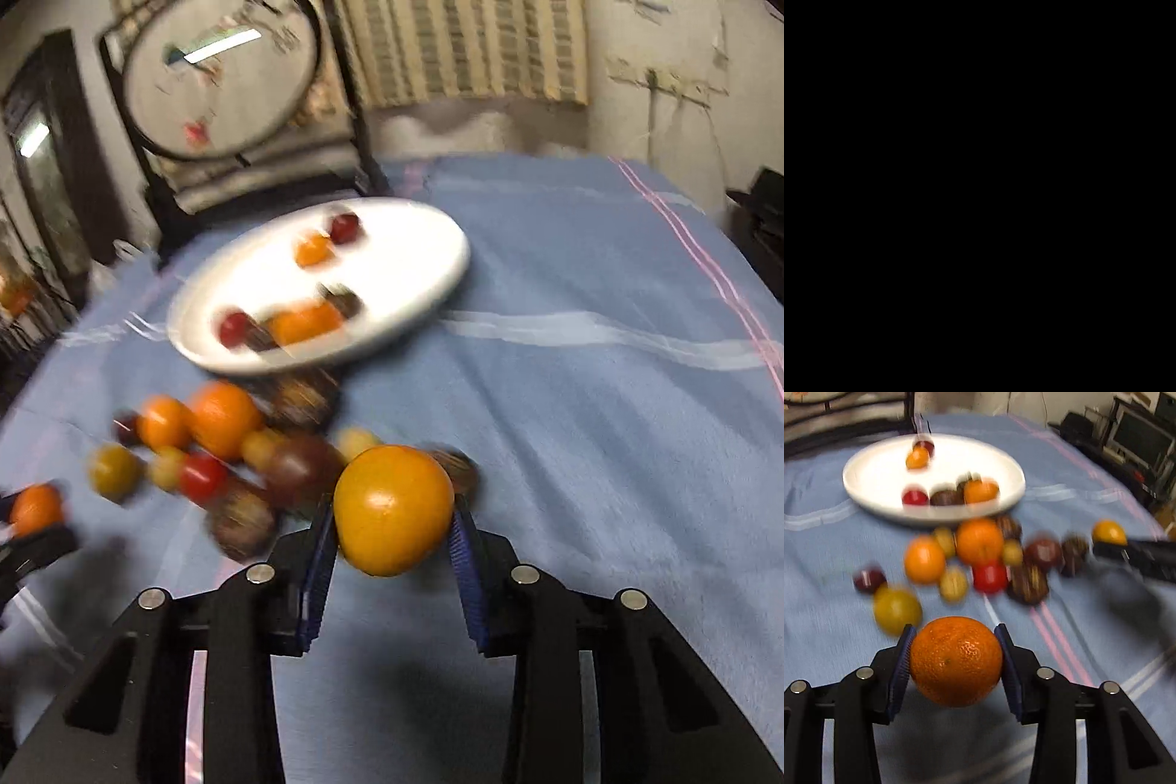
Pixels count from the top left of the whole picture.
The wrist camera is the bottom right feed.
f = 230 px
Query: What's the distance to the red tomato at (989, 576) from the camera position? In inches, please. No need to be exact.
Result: It's roughly 8 inches from the lens.
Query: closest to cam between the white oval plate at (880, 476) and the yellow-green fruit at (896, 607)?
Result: The yellow-green fruit.
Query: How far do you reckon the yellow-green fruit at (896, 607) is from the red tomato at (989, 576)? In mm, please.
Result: Approximately 82 millimeters.
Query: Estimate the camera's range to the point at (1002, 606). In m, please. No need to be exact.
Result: Somewhere near 0.20 meters.
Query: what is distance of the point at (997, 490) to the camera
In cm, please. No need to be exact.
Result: I'd say 24 centimeters.
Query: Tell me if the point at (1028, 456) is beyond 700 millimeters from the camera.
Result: no
